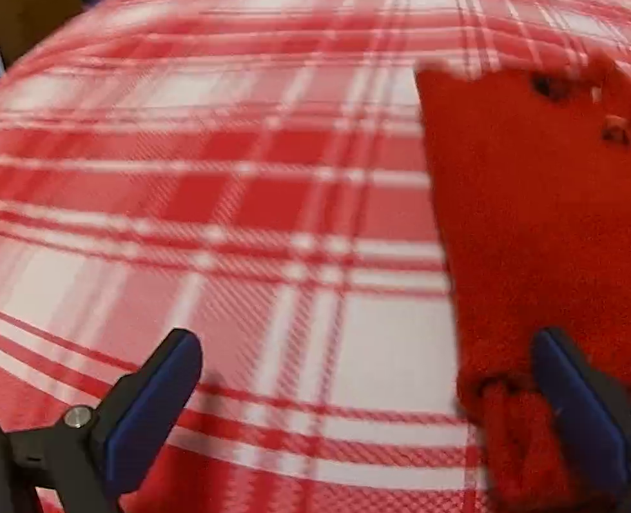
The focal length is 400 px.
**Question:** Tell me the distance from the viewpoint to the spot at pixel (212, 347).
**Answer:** 13.1 cm

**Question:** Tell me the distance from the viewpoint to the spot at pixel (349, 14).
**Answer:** 29.4 cm

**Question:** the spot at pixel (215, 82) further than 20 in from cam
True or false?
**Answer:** false

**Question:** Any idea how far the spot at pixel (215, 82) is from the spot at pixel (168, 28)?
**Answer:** 14.8 cm

